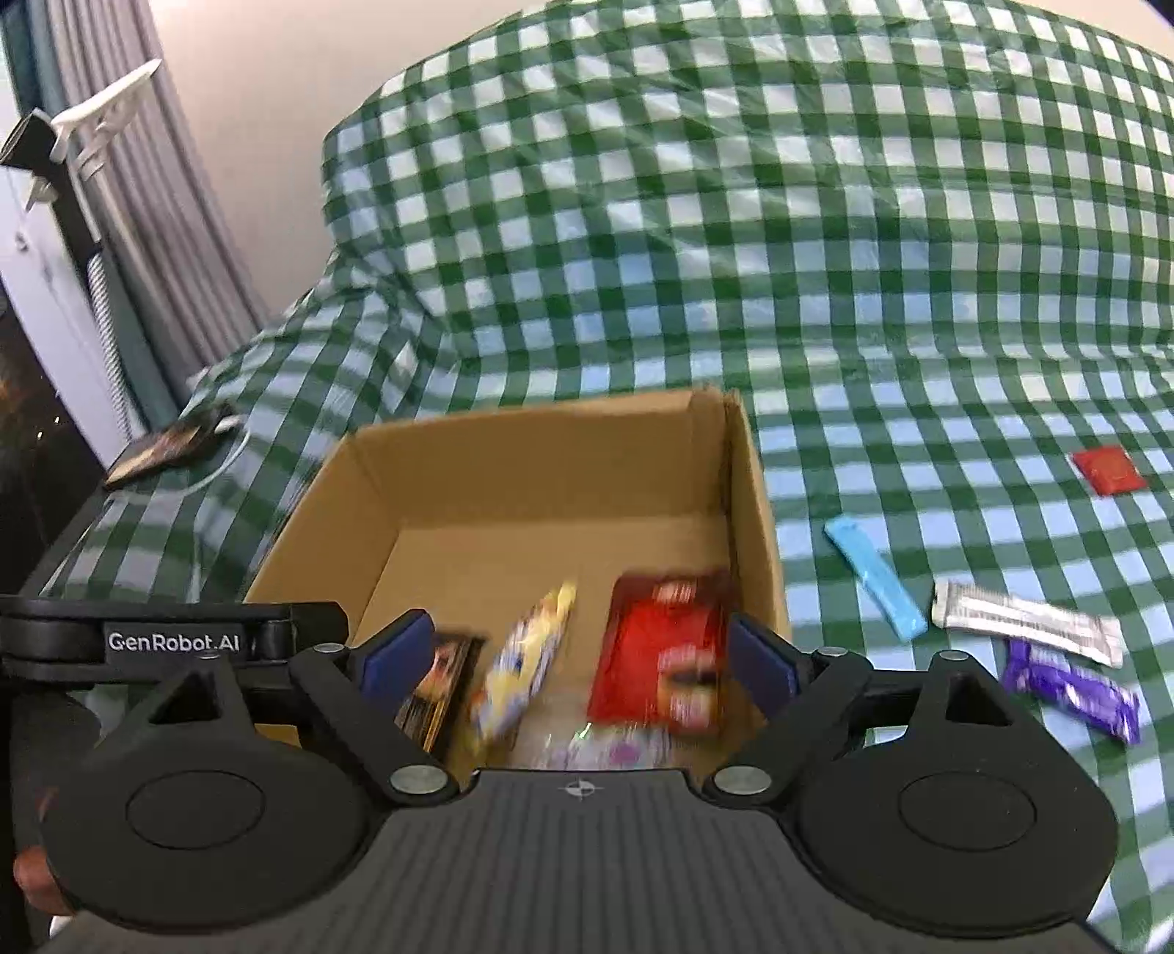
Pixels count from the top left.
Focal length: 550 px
**Question:** Turning the picture 90 degrees anticlockwise into portrait, which half would hold the silver bar, the top or bottom?
**Answer:** top

**Question:** Would the silver bar sit on the right once the photo is rotated through 180 degrees?
**Answer:** no

